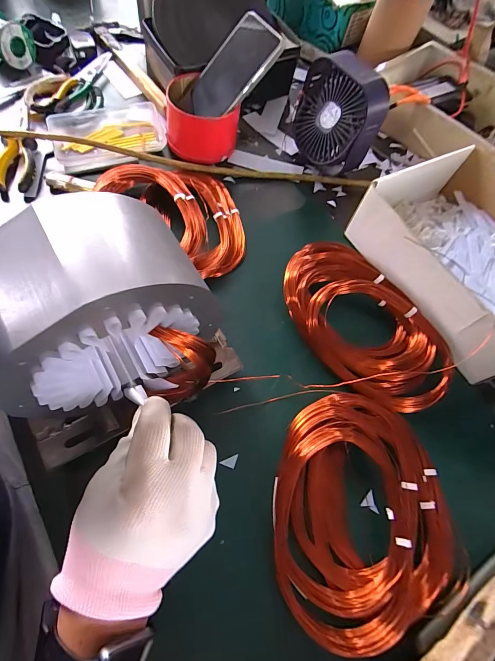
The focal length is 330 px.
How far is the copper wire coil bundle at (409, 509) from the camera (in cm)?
29.3
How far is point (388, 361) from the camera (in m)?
0.347
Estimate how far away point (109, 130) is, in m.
0.473
